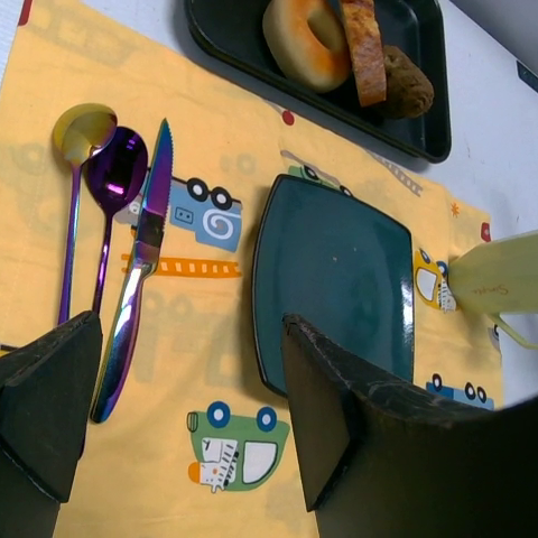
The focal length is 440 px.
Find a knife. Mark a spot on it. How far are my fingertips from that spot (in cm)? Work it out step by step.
Where the fingertips would meet: at (189, 322), depth ≈ 14.9 cm
Knife: at (152, 215), depth ≈ 30.7 cm
Ahead = object depth − fingertip depth = 30.7 − 14.9 = 15.8 cm
Right of the fingertips ≈ -3.1 cm
Down from the fingertips ≈ -5.7 cm
Distance = √(ahead² + right² + down²) = √(15.8² + (-3.1)² + (-5.7)²) = 17.1 cm
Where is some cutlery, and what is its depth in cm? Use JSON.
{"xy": [85, 128], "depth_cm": 27.7}
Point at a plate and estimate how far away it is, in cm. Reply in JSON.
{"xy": [332, 257], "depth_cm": 37.8}
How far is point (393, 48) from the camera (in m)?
0.441
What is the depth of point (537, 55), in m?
0.695
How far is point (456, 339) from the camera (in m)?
0.467
